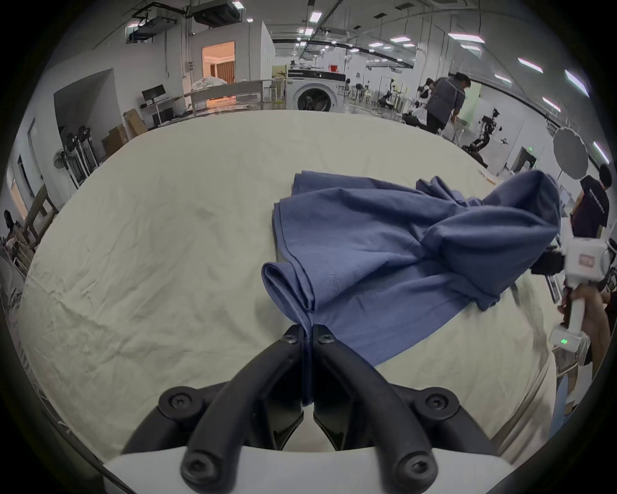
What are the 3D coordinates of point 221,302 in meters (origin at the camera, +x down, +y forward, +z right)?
(0.057, 0.170, -0.091)

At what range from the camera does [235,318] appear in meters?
0.163

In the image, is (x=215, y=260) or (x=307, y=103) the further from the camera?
(x=307, y=103)

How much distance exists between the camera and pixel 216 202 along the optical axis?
259 millimetres

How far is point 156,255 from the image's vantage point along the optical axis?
0.621 feet

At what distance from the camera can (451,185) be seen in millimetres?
388

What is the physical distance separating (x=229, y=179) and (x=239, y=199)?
70 millimetres

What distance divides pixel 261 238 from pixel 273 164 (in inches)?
7.76

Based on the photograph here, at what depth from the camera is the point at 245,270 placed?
0.640ft

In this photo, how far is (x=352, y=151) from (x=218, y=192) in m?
0.337

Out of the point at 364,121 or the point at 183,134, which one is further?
the point at 364,121

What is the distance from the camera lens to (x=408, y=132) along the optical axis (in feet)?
2.310

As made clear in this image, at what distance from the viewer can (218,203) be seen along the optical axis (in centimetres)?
25.7

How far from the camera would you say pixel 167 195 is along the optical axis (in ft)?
0.871

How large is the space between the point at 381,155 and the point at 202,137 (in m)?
0.561

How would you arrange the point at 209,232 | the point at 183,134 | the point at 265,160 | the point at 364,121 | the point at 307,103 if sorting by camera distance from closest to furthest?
1. the point at 209,232
2. the point at 265,160
3. the point at 183,134
4. the point at 364,121
5. the point at 307,103

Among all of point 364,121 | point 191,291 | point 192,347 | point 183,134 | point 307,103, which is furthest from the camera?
point 307,103

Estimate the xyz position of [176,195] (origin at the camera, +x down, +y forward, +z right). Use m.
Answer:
(-0.095, 0.266, -0.242)

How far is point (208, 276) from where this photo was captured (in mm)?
184

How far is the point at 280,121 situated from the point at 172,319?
0.685 m

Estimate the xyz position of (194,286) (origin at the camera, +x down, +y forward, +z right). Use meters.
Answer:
(0.044, 0.174, -0.127)

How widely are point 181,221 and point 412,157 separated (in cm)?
60.9

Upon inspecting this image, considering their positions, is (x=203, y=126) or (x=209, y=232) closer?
(x=209, y=232)
